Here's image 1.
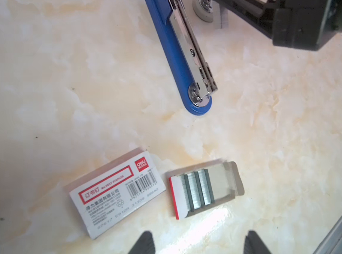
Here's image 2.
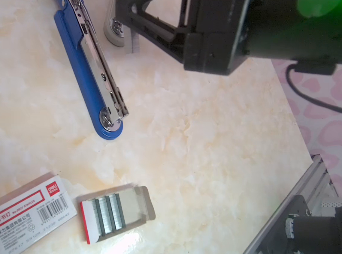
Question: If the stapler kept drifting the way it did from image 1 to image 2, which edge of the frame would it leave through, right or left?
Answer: left

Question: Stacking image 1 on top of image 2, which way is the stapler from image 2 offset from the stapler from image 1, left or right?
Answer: left

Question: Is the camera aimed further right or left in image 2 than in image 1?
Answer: right

